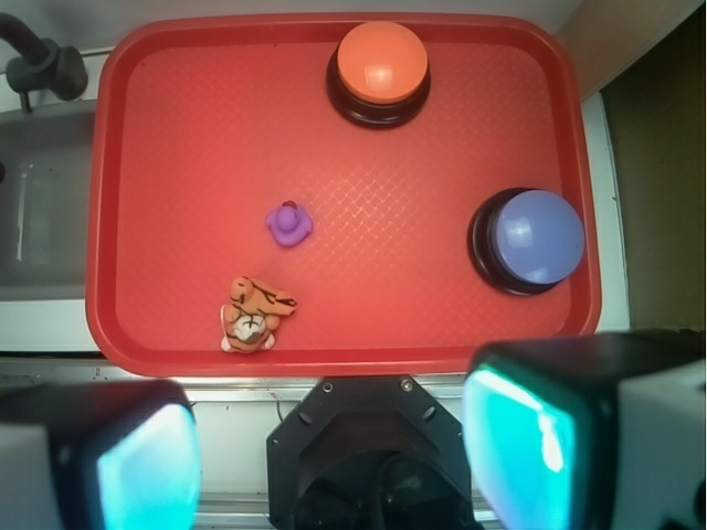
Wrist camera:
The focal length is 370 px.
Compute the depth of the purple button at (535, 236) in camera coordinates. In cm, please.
~26.2 cm
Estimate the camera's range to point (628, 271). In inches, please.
~11.9 in
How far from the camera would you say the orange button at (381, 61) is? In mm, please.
~272 mm
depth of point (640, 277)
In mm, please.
~291 mm
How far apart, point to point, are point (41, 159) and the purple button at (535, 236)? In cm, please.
~41.2 cm
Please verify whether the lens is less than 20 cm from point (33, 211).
no
